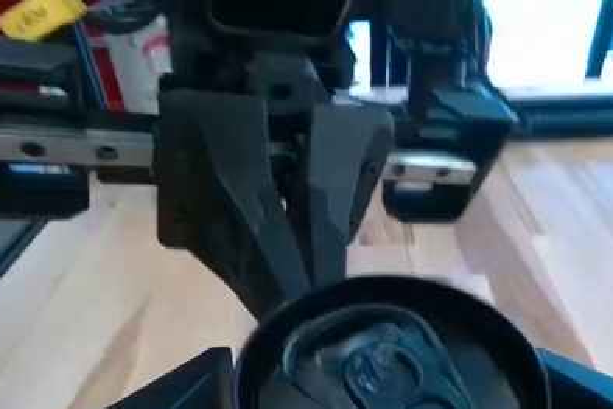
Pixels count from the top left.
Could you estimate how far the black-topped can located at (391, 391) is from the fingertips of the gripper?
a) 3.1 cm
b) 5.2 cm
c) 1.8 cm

c)

